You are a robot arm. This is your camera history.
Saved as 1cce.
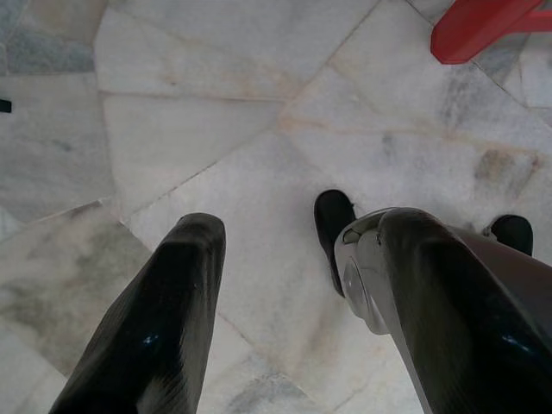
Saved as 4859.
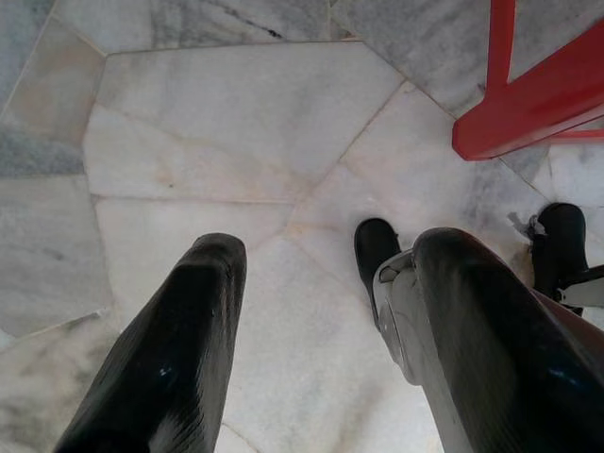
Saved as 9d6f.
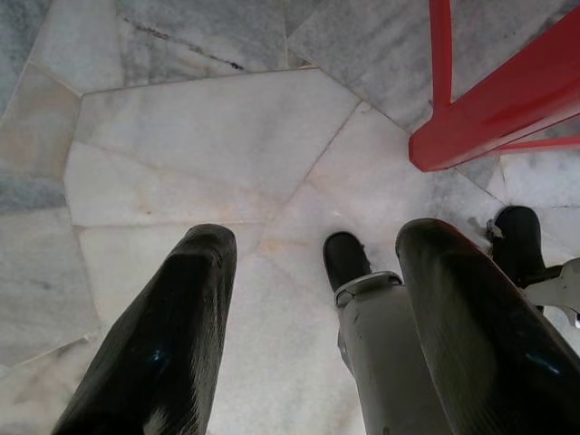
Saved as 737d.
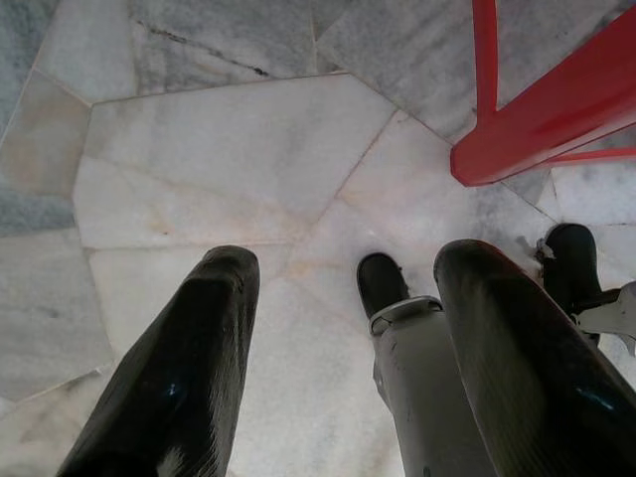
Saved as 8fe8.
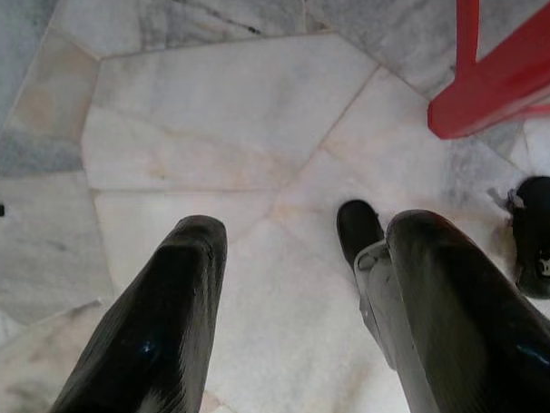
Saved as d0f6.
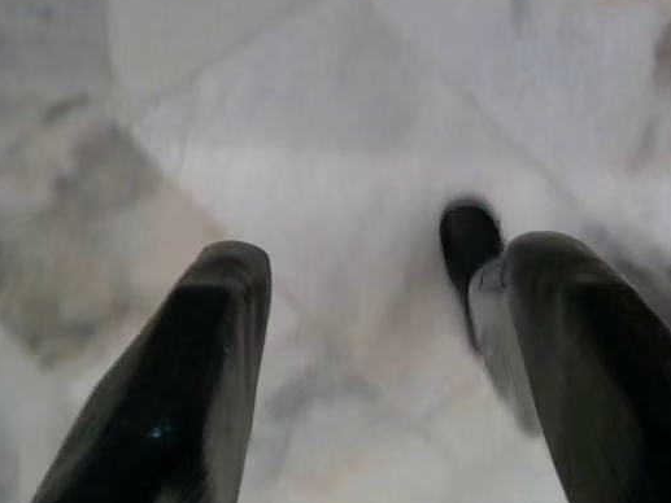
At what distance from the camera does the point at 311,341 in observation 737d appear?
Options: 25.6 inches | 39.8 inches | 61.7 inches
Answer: 25.6 inches
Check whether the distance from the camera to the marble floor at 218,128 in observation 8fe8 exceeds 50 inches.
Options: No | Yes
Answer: No
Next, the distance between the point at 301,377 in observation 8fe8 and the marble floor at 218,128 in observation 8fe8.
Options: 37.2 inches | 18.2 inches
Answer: 18.2 inches
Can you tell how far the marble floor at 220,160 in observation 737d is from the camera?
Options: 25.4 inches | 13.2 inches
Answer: 25.4 inches
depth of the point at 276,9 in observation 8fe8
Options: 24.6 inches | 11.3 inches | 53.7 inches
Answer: 24.6 inches
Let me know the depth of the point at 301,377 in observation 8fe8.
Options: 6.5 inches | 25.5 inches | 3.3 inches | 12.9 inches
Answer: 25.5 inches
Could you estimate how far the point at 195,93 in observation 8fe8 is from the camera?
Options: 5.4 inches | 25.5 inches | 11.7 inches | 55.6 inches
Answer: 25.5 inches
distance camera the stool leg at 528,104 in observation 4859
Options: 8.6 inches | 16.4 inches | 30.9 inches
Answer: 16.4 inches
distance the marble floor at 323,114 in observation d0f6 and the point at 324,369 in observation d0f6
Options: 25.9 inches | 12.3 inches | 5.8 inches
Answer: 12.3 inches
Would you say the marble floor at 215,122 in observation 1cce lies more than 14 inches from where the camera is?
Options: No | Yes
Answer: Yes
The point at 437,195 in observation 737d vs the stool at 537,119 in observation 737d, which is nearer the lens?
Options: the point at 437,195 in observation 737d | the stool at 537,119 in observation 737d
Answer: the stool at 537,119 in observation 737d
